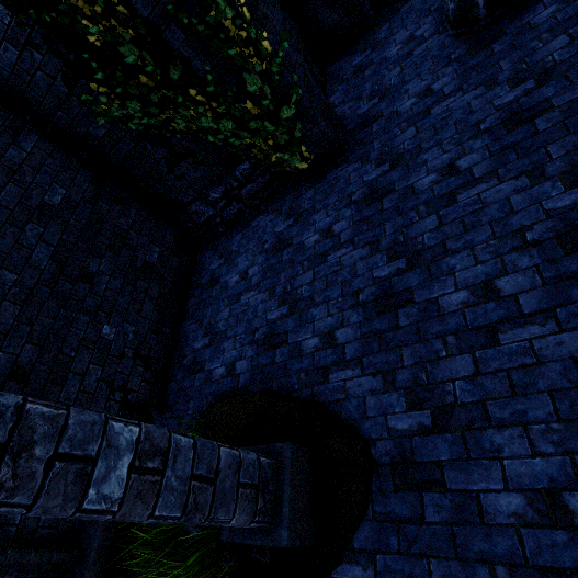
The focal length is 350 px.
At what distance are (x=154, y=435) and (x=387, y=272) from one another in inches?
101

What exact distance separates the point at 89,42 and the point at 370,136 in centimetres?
354

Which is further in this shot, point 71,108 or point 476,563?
point 71,108

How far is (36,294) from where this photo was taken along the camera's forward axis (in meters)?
4.33

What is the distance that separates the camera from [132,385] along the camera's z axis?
4.85 metres

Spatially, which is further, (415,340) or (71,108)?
(71,108)

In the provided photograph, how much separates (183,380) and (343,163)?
3.82m

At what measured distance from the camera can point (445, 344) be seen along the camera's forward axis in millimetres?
2804

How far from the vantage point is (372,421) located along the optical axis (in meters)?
2.88

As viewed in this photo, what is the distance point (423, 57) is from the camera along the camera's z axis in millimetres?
4931

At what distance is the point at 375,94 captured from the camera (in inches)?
208

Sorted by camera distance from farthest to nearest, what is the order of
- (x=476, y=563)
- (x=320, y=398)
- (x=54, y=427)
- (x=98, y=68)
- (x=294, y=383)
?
(x=98, y=68) > (x=294, y=383) > (x=320, y=398) > (x=476, y=563) > (x=54, y=427)

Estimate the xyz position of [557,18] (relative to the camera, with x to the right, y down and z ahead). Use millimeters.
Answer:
(2714, -2724, 3714)

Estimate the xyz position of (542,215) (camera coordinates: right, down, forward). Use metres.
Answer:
(2.00, -0.57, 2.82)

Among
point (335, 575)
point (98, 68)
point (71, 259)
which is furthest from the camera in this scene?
point (71, 259)

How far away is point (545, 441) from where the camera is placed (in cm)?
211

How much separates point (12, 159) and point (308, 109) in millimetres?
3931

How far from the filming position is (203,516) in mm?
2077

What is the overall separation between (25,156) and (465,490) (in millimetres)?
6245

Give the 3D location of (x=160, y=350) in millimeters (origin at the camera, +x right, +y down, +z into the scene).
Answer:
(-1993, 966, 5391)

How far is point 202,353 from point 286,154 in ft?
9.96

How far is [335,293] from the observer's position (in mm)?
3884

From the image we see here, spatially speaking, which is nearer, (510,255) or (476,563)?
(476,563)
